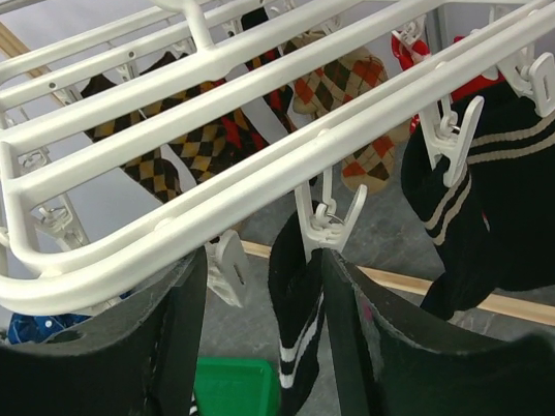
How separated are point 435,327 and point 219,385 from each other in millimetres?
682

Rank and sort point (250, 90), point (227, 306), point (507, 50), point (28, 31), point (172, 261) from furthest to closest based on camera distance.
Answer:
point (227, 306)
point (28, 31)
point (250, 90)
point (507, 50)
point (172, 261)

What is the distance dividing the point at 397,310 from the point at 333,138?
8.6 cm

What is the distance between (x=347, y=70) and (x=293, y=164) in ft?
1.157

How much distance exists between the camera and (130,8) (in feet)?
1.853

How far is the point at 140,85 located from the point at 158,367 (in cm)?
21.0

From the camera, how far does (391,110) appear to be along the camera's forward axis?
0.550 feet

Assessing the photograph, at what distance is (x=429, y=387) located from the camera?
0.053 meters

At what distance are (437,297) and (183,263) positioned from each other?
24.6 centimetres

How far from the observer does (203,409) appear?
2.215 ft

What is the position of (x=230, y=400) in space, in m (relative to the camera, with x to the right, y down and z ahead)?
(-0.076, 0.316, 0.664)

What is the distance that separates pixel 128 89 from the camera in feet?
0.812

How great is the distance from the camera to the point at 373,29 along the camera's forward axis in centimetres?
26.0

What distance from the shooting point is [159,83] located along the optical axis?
0.256 meters

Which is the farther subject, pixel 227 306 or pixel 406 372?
pixel 227 306

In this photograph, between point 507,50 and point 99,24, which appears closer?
point 507,50

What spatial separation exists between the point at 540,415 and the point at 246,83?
0.698 feet

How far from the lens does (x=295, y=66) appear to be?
0.771 ft

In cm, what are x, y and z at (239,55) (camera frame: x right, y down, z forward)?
(-2.9, -11.4, 29.9)

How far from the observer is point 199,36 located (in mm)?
280

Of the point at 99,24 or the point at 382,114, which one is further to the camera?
the point at 99,24

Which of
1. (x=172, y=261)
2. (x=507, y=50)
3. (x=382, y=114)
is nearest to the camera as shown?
(x=172, y=261)

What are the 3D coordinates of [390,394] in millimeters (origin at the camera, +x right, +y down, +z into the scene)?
(19, 31, 68)
